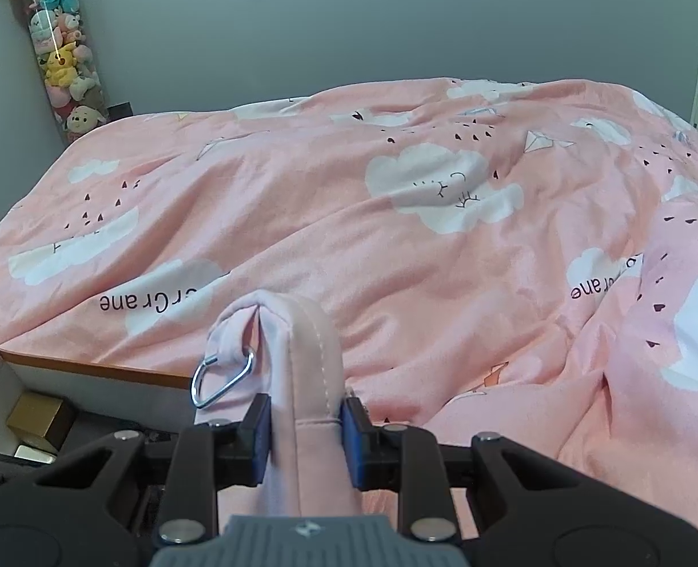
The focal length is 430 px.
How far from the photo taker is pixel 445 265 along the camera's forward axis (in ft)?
1.466

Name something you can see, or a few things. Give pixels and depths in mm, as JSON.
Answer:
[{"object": "orange-rimmed open box", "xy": [88, 371], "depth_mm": 273}]

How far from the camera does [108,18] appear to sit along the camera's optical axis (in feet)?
4.406

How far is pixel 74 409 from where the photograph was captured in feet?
1.054

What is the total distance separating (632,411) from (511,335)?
0.542 ft

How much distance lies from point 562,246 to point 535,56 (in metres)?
1.443

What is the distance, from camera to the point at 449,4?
1383 mm

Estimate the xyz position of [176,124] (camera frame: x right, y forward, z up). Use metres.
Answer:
(-0.374, 0.850, 0.359)

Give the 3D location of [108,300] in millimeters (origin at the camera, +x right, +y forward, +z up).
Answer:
(-269, 426, -17)

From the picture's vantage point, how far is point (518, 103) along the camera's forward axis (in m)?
0.838

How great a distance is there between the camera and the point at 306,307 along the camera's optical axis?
141 mm

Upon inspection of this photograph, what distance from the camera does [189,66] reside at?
1536 millimetres

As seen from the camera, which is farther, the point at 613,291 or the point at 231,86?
the point at 231,86

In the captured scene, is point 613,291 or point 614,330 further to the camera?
point 613,291

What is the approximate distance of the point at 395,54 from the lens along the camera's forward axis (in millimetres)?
1526

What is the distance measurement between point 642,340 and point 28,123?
2003mm

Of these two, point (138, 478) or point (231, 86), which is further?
point (231, 86)

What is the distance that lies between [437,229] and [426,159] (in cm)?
11.9
